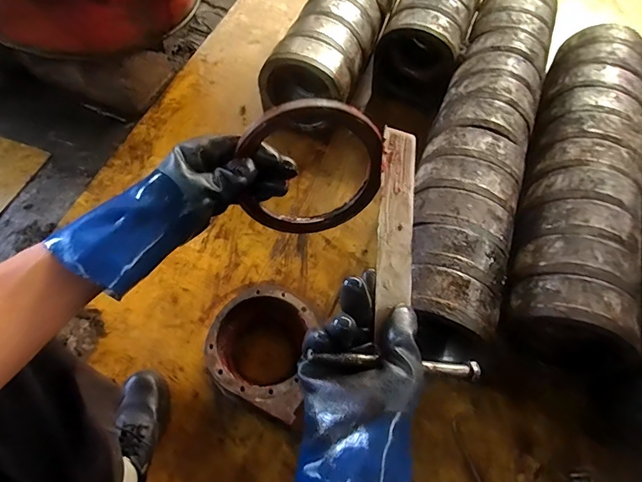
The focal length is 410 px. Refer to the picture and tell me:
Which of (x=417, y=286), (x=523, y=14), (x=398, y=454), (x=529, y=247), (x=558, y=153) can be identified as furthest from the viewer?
(x=523, y=14)

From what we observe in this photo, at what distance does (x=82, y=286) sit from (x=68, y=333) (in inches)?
20.03

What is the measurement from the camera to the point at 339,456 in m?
0.28

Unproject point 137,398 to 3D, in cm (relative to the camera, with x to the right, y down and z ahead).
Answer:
(-33.7, 28.9, 73.2)

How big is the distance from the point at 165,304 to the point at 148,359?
123mm

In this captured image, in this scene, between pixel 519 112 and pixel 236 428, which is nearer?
pixel 236 428

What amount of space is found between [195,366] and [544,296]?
67.4cm

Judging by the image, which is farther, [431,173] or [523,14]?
[523,14]

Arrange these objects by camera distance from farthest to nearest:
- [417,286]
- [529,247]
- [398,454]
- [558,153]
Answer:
[558,153] → [529,247] → [417,286] → [398,454]

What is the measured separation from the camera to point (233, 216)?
1.01m

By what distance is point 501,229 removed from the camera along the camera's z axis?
0.80 m

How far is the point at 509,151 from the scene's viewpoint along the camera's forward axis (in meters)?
0.89

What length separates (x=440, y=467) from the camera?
753 mm

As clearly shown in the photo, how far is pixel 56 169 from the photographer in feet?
3.41

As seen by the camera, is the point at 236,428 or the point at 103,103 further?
the point at 103,103

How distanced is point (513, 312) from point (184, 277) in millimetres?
689

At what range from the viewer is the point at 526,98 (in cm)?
96.8

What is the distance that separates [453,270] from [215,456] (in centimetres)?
54.9

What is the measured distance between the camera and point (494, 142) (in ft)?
2.92

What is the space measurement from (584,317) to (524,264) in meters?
0.15

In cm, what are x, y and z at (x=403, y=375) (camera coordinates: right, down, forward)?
(6.1, 10.1, 30.8)

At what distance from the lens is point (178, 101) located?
3.867 feet

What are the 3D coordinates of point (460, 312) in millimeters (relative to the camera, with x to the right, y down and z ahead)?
(229, 119, 688)
